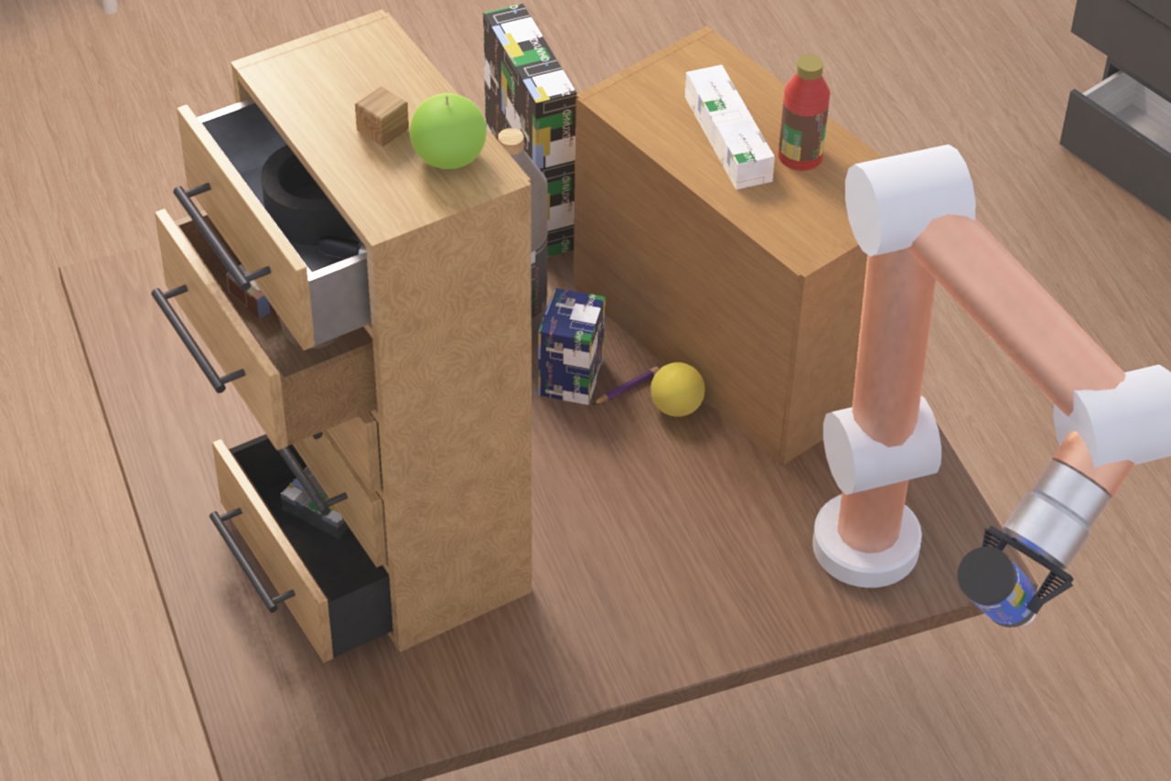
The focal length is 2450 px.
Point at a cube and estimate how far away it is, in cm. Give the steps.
Location: (381, 116)
Edge pixels: (360, 131), (404, 100)
Size in pixels = sqrt((404 - 360)^2 + (131 - 100)^2) = 54 px
Physical size ≈ 5.4 cm
Distance = focal length * physical size / size in pixels = 2450 * 5.4 / 54 = 245.0 cm
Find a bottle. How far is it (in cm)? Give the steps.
Location: (996, 586)
Edge pixels: (979, 607), (1018, 568)
Size in pixels = sqrt((1018 - 979)^2 + (607 - 568)^2) = 55 px
Physical size ≈ 5.5 cm
Distance = focal length * physical size / size in pixels = 2450 * 5.5 / 55 = 245.0 cm
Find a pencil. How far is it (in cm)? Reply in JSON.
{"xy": [628, 385], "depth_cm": 306.1}
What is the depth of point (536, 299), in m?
3.079
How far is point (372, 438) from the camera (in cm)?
254.2
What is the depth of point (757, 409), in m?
2.967
